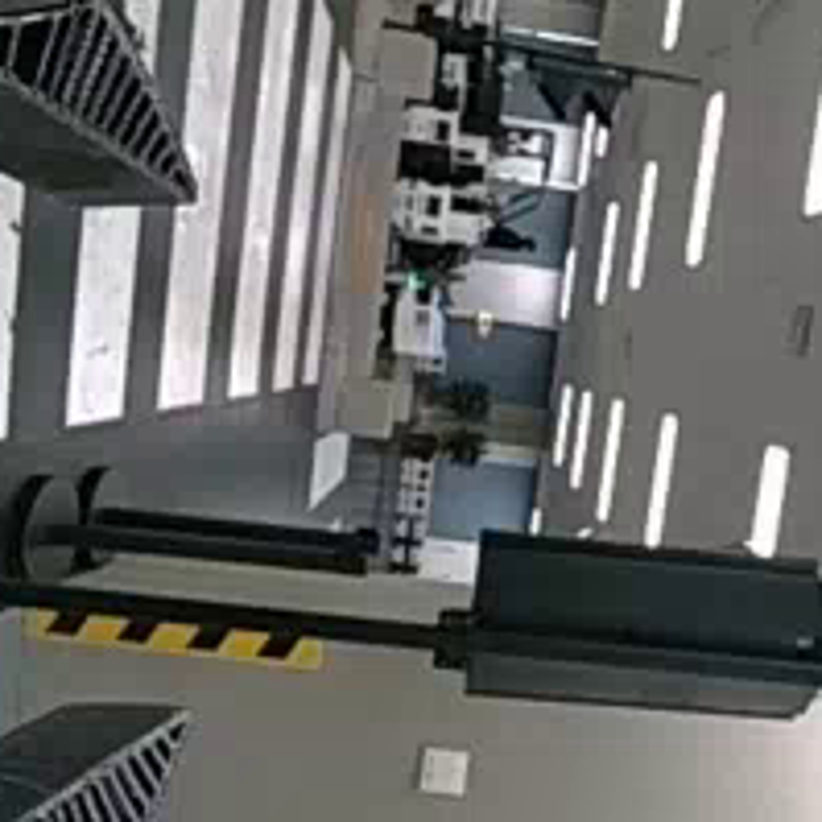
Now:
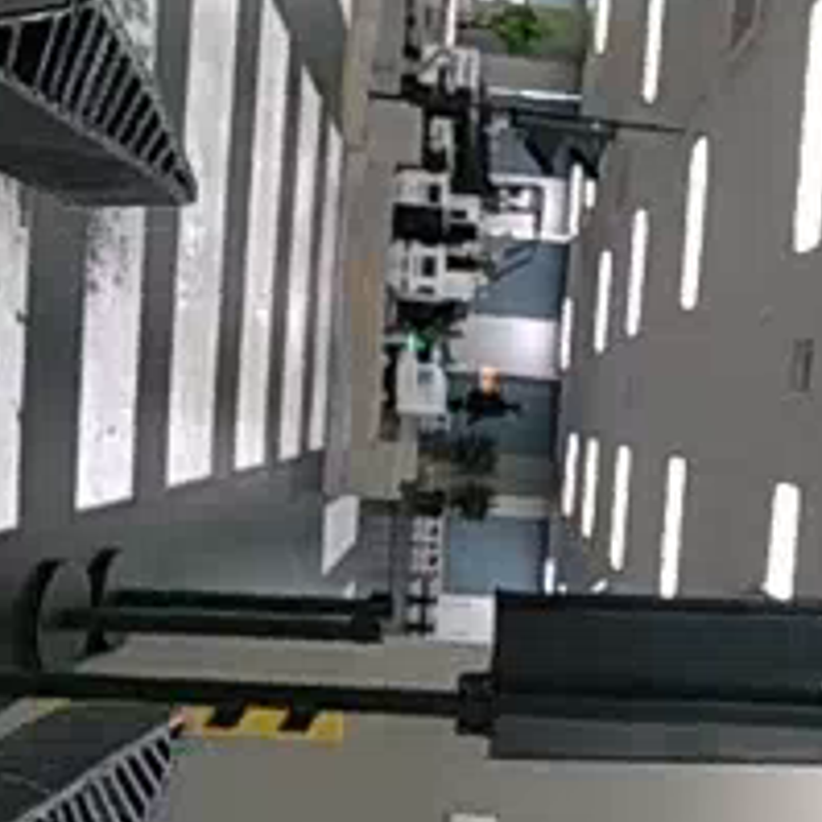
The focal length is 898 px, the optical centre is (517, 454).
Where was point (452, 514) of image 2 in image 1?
[443, 458]
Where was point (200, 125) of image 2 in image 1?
[207, 43]
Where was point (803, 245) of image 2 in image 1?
[812, 210]
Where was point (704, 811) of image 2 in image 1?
[672, 759]
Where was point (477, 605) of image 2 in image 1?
[461, 550]
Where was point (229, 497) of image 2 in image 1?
[220, 425]
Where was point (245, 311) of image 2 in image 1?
[245, 239]
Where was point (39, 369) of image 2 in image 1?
[33, 282]
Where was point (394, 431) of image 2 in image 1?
[389, 371]
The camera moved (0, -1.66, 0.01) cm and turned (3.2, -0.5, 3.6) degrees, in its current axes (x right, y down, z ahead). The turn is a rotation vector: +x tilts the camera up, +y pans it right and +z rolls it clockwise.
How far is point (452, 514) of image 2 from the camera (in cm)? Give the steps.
In image 1: (443, 458)
Lens distortion: small
Corrected for the turn = (443, 458) rotated by (-3.2, 0.5, -3.6) degrees = (453, 513)
Shift in x = 453 - 452 = 1 px, too small to triangulate
Estimated depth: about 1329.2 cm
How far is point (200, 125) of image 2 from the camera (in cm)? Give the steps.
In image 1: (207, 43)
Lens distortion: small
Corrected for the turn = (207, 43) rotated by (-3.2, 0.5, -3.6) degrees = (200, 123)
Shift in y = 123 - 125 = -2 px, too small to triangulate
Estimated depth: about 334.6 cm
